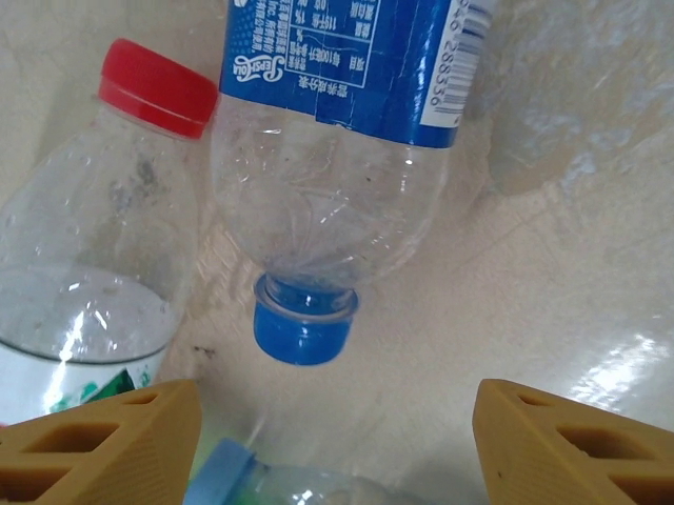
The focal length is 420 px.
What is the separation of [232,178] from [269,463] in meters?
0.141

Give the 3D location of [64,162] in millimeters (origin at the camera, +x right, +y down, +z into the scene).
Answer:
(-84, -27, 128)

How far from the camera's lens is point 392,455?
0.536ft

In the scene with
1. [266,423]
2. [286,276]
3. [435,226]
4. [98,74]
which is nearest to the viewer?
[286,276]

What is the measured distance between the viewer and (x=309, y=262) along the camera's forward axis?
10.0cm

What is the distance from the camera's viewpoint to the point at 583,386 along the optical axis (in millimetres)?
135

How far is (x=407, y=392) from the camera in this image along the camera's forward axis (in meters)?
0.154

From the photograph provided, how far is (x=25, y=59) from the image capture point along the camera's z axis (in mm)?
163

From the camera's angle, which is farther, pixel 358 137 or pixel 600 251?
pixel 600 251

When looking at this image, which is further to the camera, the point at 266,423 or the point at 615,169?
the point at 266,423

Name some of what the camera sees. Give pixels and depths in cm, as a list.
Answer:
- red-capped bottle (95,253): 12.4 cm
- blue-labelled bottle (332,179): 9.0 cm

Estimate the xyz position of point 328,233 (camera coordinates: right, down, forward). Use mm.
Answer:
(-1, -4, 96)

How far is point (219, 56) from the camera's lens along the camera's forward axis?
140mm

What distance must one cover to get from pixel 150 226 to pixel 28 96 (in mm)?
83

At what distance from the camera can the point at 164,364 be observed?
186mm

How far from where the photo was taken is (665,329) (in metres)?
0.123

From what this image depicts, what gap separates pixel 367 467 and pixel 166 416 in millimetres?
116
